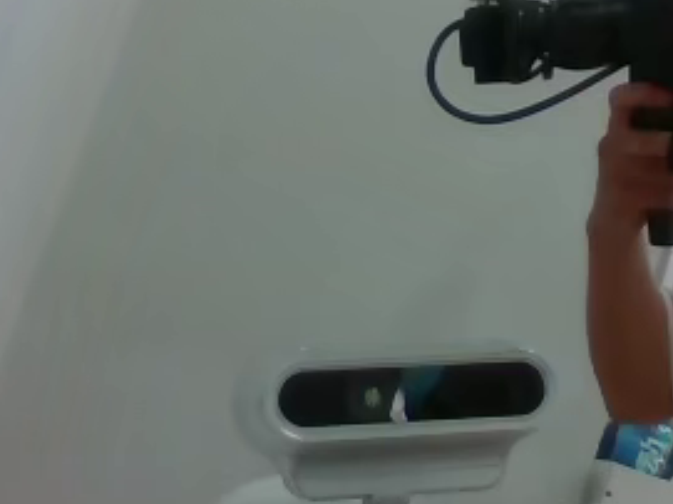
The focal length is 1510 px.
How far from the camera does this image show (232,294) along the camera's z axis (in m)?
1.65

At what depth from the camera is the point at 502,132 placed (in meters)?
1.66

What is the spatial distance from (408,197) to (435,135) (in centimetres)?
7.5

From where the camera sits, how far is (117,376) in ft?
5.41

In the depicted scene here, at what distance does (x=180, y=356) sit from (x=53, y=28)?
0.42m

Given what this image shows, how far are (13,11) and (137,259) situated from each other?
447 mm

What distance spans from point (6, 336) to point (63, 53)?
0.35m

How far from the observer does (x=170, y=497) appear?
5.389ft

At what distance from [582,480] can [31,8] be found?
0.78 meters

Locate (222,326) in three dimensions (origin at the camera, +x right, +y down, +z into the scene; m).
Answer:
(-0.125, 0.082, 1.652)

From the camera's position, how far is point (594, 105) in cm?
165.8

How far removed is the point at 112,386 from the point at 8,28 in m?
0.51

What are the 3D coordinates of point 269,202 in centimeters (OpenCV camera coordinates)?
(-7.4, -5.5, 165.6)

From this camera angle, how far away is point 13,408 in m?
1.65

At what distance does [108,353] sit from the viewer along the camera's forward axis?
1650mm

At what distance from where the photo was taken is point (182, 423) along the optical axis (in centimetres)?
164.7

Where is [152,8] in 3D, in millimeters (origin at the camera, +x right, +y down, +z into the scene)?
(-202, -268, 1662)

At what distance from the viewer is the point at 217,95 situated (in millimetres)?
1660
